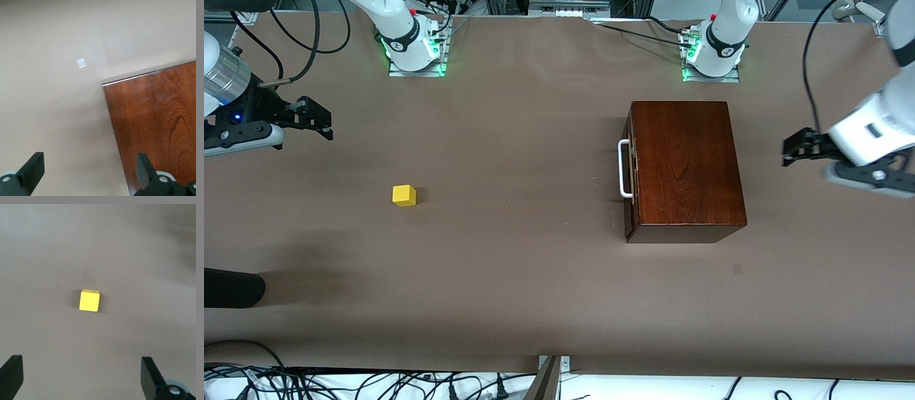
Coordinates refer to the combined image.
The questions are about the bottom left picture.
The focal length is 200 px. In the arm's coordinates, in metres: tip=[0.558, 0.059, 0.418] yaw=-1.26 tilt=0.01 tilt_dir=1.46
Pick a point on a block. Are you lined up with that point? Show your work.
Block: pixel (89, 301)
Going straight down, the gripper lands at: (92, 295)
Gap right in the picture ≈ -0.008 m
Gap up in the picture ≈ -0.015 m
Picture right, in the arm's axes = (cos(yaw), sin(yaw)) = (cos(-1.26), sin(-1.26)) = (0.306, -0.952)
Picture up, in the arm's axes = (-sin(yaw), cos(yaw)) = (0.952, 0.306)
Move = gap right × picture right + gap up × picture up = -0.008 × (0.306, -0.952) + (-0.015) × (0.952, 0.306) = (-0.017, 0.003) m
Goal = tip + move = (0.558, 0.059) + (-0.017, 0.003) = (0.541, 0.062) m
Length of the move = √((-0.017)² + 0.003²) = 0.017 m
Lined up (within 0.02 m)? 0.017 < 0.02, so yes
